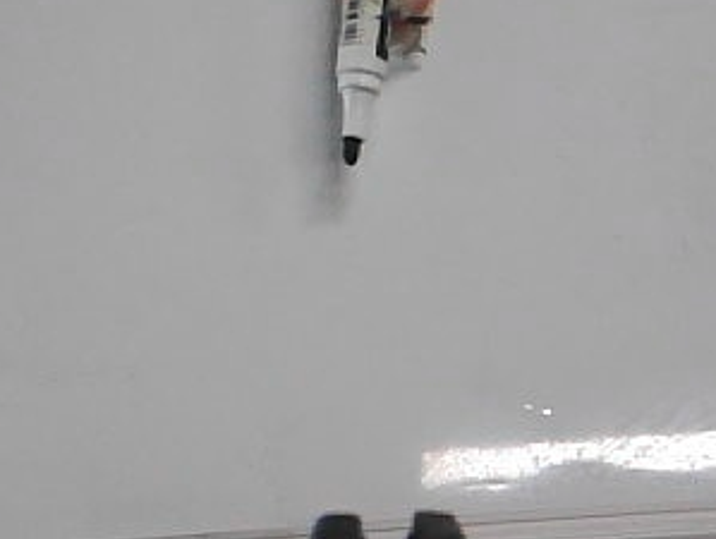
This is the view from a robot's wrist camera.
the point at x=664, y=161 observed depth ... 0.350 meters
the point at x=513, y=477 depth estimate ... 0.329 meters
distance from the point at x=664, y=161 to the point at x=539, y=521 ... 0.112 meters
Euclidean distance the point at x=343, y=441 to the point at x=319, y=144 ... 0.088 meters
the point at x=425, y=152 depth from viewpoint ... 0.350 meters
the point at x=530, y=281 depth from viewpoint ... 0.341 meters
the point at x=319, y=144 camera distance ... 0.350 meters
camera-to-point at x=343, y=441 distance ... 0.330 meters
